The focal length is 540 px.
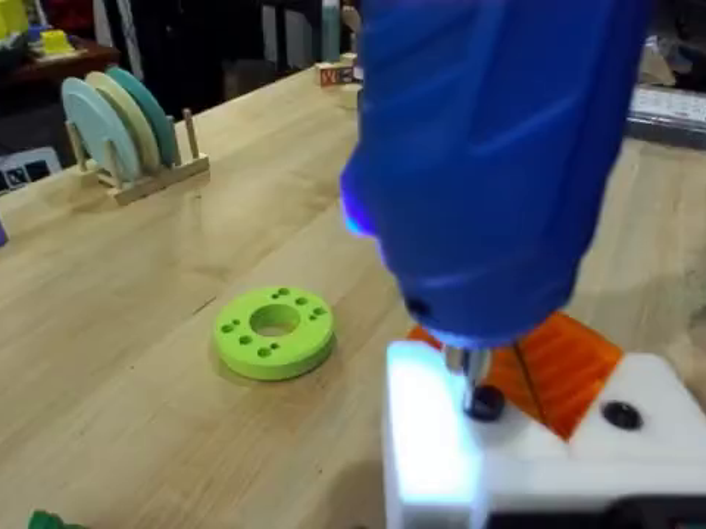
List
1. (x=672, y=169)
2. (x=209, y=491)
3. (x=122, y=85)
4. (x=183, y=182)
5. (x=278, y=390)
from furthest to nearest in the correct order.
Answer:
(x=672, y=169)
(x=183, y=182)
(x=122, y=85)
(x=278, y=390)
(x=209, y=491)

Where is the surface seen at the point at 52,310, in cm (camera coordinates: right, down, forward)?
(-24.2, 3.7, 43.7)

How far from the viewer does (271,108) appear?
841mm

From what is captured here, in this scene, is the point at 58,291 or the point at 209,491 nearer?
the point at 209,491

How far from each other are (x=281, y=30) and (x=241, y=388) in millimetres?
2749

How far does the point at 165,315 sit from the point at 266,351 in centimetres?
11.1

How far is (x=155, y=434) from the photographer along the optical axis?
1.118 ft

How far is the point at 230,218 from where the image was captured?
56.2 centimetres

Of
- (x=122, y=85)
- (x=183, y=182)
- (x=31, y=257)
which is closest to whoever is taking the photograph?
(x=31, y=257)

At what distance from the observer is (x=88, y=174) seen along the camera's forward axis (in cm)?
62.5

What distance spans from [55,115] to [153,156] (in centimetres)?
112.2

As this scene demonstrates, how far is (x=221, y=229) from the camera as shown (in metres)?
0.543

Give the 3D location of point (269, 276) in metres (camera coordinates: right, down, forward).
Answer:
(-0.074, 0.011, 0.478)

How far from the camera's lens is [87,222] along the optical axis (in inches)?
21.66

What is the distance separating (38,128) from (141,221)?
114.4 cm

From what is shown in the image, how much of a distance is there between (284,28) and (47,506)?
2.815 meters

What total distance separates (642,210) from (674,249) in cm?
7.5

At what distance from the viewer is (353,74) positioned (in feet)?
3.151

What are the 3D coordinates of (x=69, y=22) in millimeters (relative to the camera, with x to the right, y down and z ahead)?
(-1252, -1070, 2412)

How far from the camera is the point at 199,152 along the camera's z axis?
27.49 inches

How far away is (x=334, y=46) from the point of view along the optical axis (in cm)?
98.1

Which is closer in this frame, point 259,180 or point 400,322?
point 400,322

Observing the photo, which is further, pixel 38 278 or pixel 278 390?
pixel 38 278
